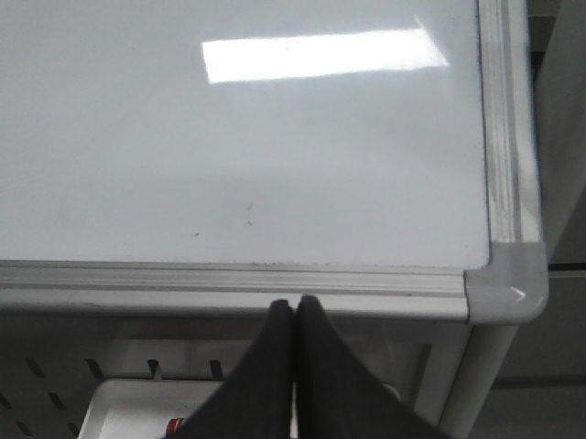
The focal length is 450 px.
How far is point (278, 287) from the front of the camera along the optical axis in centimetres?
17.7

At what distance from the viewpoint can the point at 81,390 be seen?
31.1cm

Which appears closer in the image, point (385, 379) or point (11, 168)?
point (11, 168)

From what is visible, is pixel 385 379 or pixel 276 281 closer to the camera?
pixel 276 281

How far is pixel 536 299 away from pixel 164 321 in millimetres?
146

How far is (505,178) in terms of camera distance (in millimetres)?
182

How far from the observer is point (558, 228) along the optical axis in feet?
0.621

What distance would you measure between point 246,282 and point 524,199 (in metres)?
0.115

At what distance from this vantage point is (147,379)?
1.029 ft

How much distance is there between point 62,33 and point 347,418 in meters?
0.210

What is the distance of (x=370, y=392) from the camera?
0.072 metres

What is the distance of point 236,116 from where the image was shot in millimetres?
195

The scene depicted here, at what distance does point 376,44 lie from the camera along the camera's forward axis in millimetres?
198

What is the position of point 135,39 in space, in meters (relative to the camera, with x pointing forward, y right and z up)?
(0.202, -0.072, 0.076)

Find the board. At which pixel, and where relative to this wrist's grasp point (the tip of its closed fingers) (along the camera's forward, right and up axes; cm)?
(230, 165), offset (7.3, -2.9, 5.1)

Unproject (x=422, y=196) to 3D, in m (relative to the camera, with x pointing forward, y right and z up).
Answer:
(0.184, 0.052, 0.006)

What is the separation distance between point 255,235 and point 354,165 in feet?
0.168

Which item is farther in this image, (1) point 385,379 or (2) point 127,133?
(1) point 385,379
